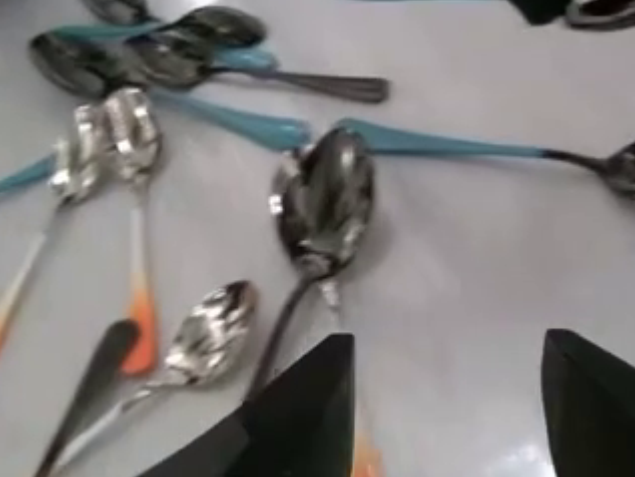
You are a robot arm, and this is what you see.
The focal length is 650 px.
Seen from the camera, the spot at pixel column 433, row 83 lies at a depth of 14 inches.
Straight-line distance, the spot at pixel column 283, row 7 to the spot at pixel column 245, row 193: 6 inches.
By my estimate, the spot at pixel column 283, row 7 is 17 inches from the camera.
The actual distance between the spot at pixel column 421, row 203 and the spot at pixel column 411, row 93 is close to 3 inches.
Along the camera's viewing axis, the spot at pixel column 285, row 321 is 11 inches out.
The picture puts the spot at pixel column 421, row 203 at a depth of 12 inches.
